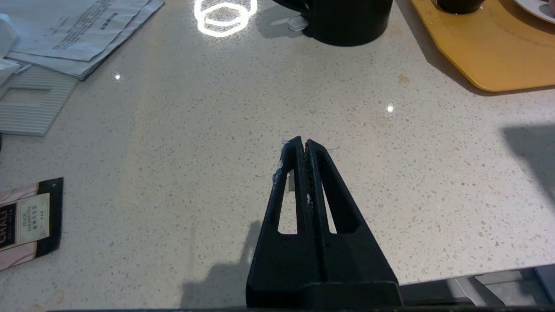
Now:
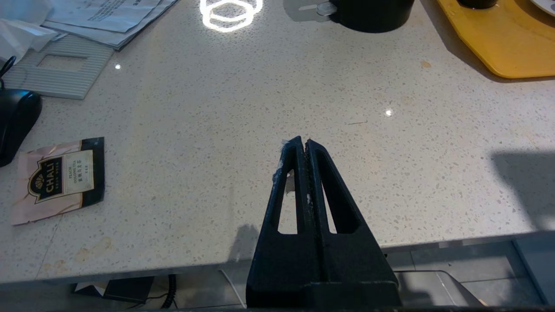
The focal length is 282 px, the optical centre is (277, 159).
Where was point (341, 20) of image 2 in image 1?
[314, 34]
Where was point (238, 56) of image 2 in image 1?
[205, 80]
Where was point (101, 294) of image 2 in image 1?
out of view
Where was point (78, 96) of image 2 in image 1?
[39, 133]
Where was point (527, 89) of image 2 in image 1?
[513, 102]
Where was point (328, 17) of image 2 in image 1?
[301, 32]
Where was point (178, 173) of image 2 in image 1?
[138, 215]
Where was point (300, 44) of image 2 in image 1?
[271, 63]
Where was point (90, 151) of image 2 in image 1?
[47, 195]
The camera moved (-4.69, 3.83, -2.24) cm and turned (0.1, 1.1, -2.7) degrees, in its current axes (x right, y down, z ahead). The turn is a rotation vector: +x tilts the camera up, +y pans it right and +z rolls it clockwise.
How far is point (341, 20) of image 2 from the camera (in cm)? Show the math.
In image 1: (314, 34)
Lens distortion: small
Corrected for the turn = (314, 34) rotated by (-0.1, -1.1, 2.7) degrees = (314, 37)
Disparity in x = 314 - 341 = -27 px
Pixels from centre = 314 - 277 = 37 px
Depth = (focal length * move right - pixels from centre * move ahead) / disparity = (282 * (-4.69) - 37 * (-2.24)) / (-27) = (-1322.58 - (-82.88)) / (-27) = -1239.7 / (-27) = 45.9 cm
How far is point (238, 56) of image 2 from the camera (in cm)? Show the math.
In image 1: (205, 80)
Lens distortion: small
Corrected for the turn = (205, 80) rotated by (-0.1, -1.1, 2.7) degrees = (203, 77)
Disparity in x = 203 - 238 = -35 px
Pixels from centre = 203 - 277 = -74 px
Depth = (focal length * move right - pixels from centre * move ahead) / disparity = (282 * (-4.69) - (-74) * (-2.24)) / (-35) = (-1322.58 - 165.76) / (-35) = -1488.34 / (-35) = 42.5 cm
